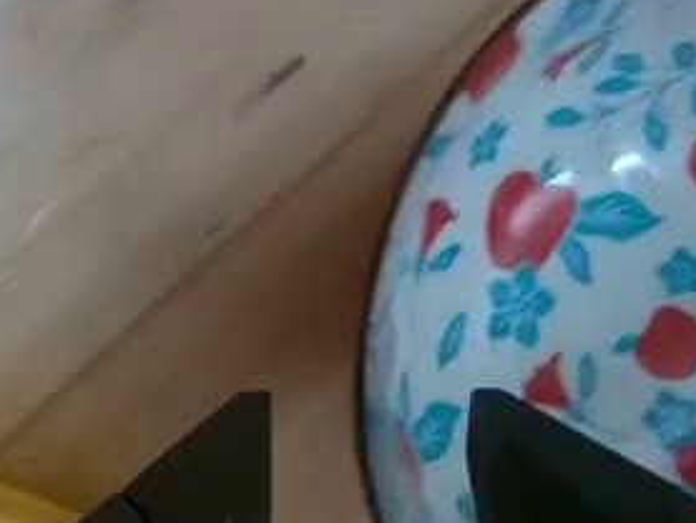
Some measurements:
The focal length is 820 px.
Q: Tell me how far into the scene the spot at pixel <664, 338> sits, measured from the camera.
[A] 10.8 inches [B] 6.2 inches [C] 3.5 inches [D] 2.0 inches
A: [B] 6.2 inches
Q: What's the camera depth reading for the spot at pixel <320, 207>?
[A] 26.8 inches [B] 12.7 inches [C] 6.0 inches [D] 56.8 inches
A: [C] 6.0 inches
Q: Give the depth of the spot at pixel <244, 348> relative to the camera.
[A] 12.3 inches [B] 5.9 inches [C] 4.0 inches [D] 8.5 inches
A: [B] 5.9 inches
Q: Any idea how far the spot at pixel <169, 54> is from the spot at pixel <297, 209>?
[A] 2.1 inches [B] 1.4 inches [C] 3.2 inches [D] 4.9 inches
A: [B] 1.4 inches
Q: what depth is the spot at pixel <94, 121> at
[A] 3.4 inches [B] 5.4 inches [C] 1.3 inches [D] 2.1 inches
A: [B] 5.4 inches
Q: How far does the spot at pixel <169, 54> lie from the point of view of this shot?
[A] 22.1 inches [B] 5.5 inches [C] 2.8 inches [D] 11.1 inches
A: [B] 5.5 inches
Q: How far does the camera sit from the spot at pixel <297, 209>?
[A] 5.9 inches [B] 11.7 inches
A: [A] 5.9 inches
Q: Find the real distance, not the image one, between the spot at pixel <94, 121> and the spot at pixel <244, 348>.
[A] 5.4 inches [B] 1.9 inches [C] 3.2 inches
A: [B] 1.9 inches
